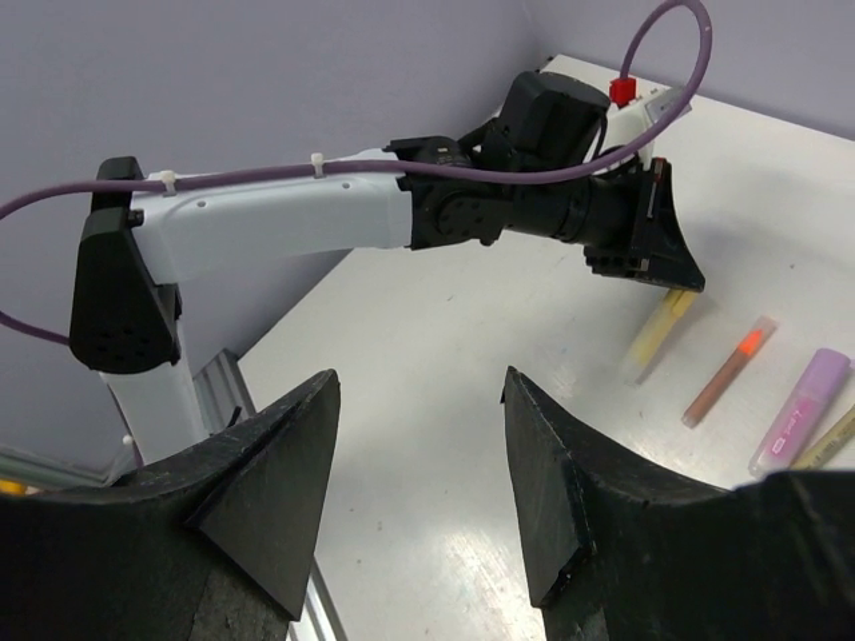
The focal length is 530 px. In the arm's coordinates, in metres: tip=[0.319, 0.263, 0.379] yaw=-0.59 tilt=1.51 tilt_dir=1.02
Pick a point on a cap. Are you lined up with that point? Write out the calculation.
Cap: pixel (826, 373)
Where the gripper would land if it went straight down: (656, 580)
Gap right in the image ≈ 0.163 m
Gap up in the image ≈ 0.133 m
Image right, in the arm's axes = (cos(yaw), sin(yaw)) = (cos(-0.59), sin(-0.59)) = (0.831, -0.556)
Image up, in the arm's axes = (-sin(yaw), cos(yaw)) = (0.556, 0.831)
Move = gap right × image right + gap up × image up = 0.163 × (0.831, -0.556) + 0.133 × (0.556, 0.831) = (0.209, 0.020) m
Goal = tip + move = (0.319, 0.263) + (0.209, 0.020) = (0.528, 0.283) m
Length of the move = √(0.209² + 0.020²) = 0.210 m
Lined up (within 0.02 m)? 0.210 ≥ 0.02, so no
